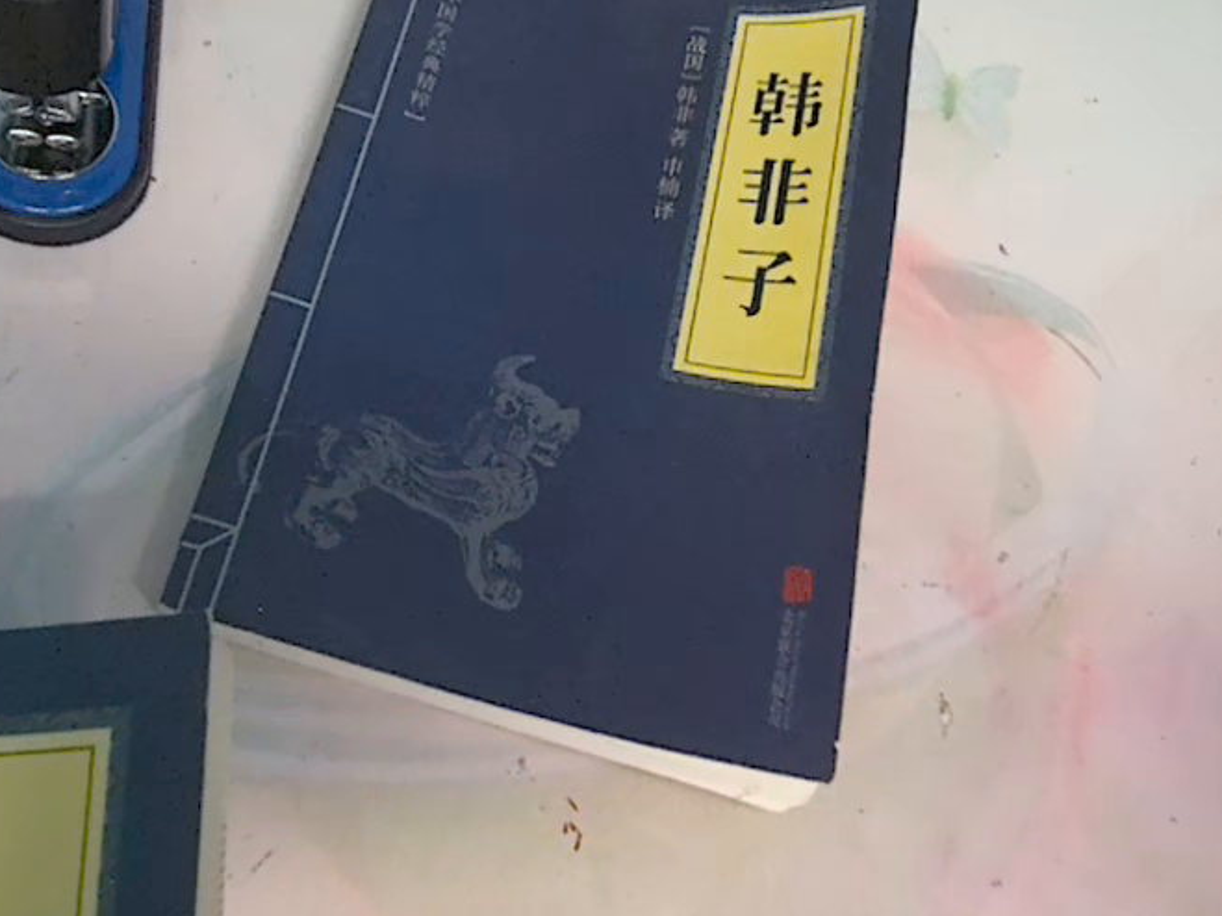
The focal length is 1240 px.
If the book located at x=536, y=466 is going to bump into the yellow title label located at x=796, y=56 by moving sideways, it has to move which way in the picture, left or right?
right
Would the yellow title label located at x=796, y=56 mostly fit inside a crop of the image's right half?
yes
